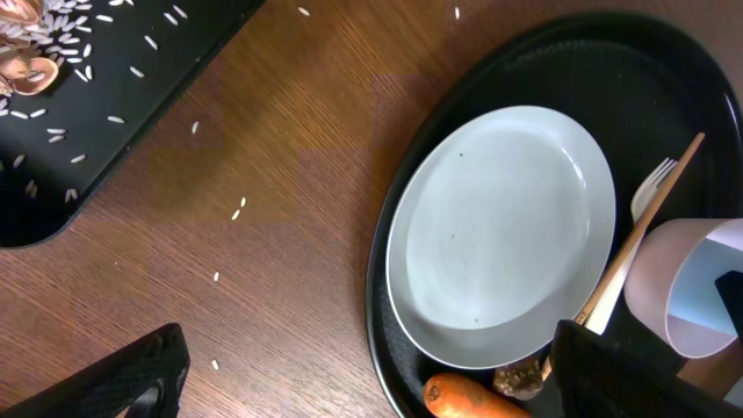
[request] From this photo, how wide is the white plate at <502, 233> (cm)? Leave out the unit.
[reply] 19.0
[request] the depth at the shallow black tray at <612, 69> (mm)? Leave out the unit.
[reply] 277
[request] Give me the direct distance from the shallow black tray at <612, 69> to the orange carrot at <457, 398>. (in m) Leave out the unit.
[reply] 0.266
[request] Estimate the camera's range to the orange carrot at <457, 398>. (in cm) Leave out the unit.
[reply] 26.5
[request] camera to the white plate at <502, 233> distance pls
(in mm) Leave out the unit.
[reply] 277
